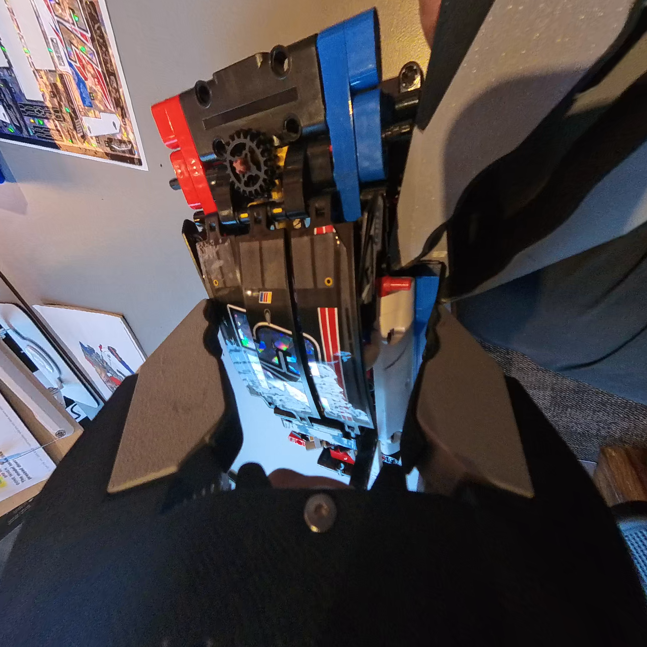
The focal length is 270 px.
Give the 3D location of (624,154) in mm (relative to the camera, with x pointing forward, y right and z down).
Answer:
(67, 74, -42)

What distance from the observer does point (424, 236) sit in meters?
0.10

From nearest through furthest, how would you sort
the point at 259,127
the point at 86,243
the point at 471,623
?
1. the point at 471,623
2. the point at 259,127
3. the point at 86,243

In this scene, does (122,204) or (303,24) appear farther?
(122,204)

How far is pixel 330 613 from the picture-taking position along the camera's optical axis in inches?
1.55

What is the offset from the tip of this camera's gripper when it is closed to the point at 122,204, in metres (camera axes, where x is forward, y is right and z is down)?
(0.058, -0.156, -0.078)

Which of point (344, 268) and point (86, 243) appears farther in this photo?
point (86, 243)

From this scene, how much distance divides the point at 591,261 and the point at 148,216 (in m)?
0.33

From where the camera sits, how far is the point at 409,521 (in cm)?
4.9

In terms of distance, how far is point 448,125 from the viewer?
0.07 metres

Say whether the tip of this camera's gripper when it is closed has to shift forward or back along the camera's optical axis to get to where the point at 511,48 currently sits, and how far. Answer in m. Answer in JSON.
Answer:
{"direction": "back", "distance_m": 0.095}

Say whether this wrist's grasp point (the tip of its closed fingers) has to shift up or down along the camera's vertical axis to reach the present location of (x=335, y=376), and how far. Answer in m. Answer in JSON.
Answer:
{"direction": "down", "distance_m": 0.036}

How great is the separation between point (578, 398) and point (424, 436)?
1.07 metres

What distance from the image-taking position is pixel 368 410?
0.11 metres

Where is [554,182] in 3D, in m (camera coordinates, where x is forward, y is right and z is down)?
(0.084, 0.072, -0.044)

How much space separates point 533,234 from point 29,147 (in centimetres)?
35.5

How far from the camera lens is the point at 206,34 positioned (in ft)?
0.42

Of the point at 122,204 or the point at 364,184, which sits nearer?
the point at 364,184

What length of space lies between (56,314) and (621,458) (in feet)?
4.55

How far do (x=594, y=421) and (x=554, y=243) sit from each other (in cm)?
111.2

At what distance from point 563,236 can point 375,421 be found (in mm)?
93

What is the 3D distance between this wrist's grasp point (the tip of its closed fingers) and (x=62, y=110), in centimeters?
22.6

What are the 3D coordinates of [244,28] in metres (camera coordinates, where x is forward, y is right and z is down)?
(0.120, -0.035, -0.131)

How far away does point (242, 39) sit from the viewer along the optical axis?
4.85 inches

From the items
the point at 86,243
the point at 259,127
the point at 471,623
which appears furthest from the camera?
the point at 86,243

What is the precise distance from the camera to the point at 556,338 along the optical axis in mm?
232

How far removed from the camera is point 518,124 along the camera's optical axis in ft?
0.21
